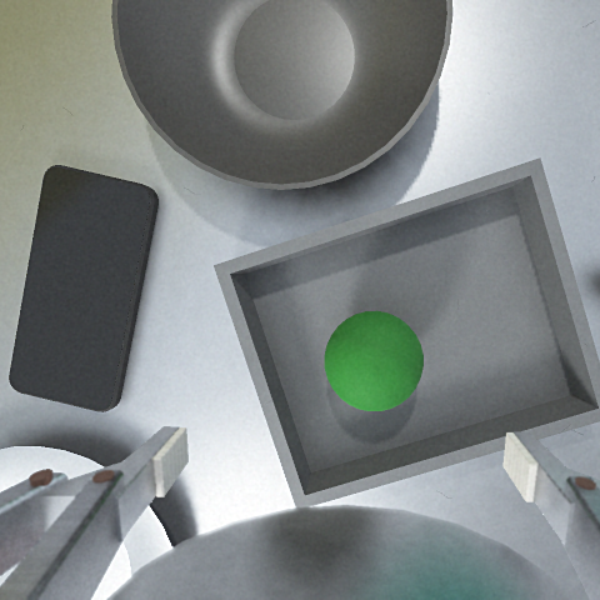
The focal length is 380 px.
Is the arm lined up on the tray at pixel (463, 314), give or take 0.046 m?
A) Yes B) No
Answer: B
Before grasping the ball, does the gripper need to go left?
A) Yes B) No
Answer: B
What is the lateral distance, with direction, from the gripper tips to the bowl at pixel (281, 80)?
A) left by 0.042 m B) right by 0.042 m
Answer: A
If the gripper were to line up with pixel (285, 493), would it shift left or right?
A) left B) right
Answer: A
